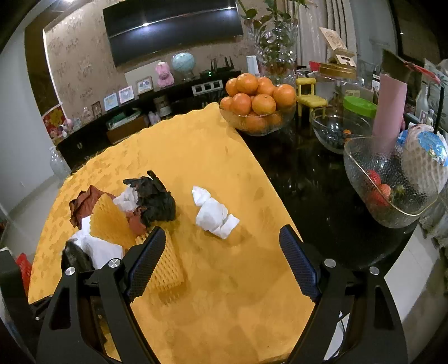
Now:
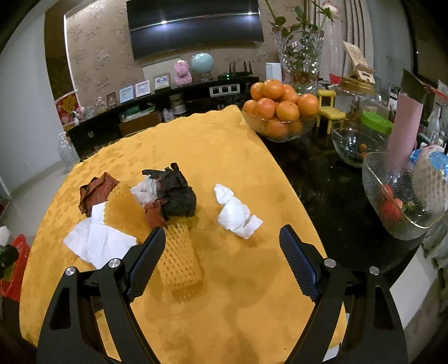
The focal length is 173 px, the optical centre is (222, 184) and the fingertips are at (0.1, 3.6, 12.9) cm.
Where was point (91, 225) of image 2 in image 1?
[83, 237]
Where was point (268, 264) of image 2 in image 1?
[249, 263]
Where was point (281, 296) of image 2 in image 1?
[263, 294]
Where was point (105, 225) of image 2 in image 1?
[92, 237]
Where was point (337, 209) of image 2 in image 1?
[330, 197]
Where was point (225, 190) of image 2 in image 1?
[202, 191]
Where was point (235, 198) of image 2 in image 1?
[212, 199]
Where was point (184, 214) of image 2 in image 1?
[165, 219]
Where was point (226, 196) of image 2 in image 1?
[203, 198]
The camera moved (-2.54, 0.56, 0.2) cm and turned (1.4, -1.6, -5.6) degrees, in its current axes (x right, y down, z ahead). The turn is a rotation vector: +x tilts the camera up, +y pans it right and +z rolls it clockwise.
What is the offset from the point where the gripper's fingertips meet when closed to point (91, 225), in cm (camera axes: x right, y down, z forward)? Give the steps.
In image 1: (83, 237)
Lens distortion: too large to triangulate
Depth by eye ≈ 18.5 cm
Right of the camera ≈ -18.3 cm
Down from the camera ≈ 5.8 cm
Offset = (right, down, depth) − fingertips = (-18.3, 5.8, 18.5) − (0.1, 3.6, 12.9) = (-18.4, 2.2, 5.6) cm
Would the fingertips close on that exact spot? no
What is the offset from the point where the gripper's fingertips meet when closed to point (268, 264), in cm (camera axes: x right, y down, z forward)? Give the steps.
In image 1: (249, 263)
Lens distortion: too large to triangulate
Depth by eye ≈ 16.8 cm
Right of the camera ≈ 5.0 cm
Down from the camera ≈ 8.7 cm
Offset = (right, down, depth) − fingertips = (5.0, 8.7, 16.8) − (0.1, 3.6, 12.9) = (4.9, 5.1, 3.9) cm
Would the fingertips close on that exact spot? no
